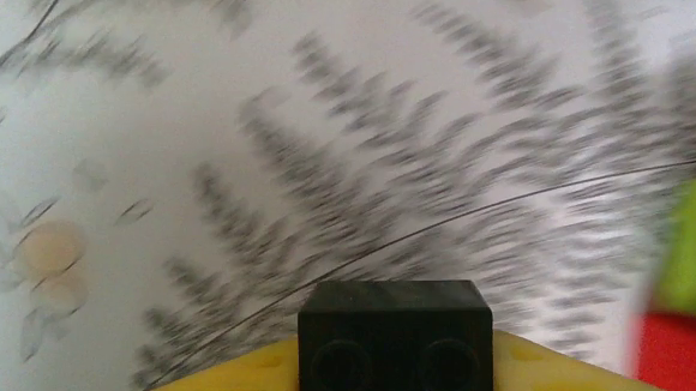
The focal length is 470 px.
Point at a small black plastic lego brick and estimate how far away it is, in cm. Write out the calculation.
Pixel: (396, 354)
Edges: (300, 377), (492, 377)
Size in pixels = 492 − 300 = 192 px
Physical size ≈ 3.1 cm
Depth = focal length × physical size ÷ size in pixels = 470 × 3.1 ÷ 192 = 7.6 cm
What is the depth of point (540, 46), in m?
0.114
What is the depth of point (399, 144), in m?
0.110
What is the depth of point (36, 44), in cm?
10.0
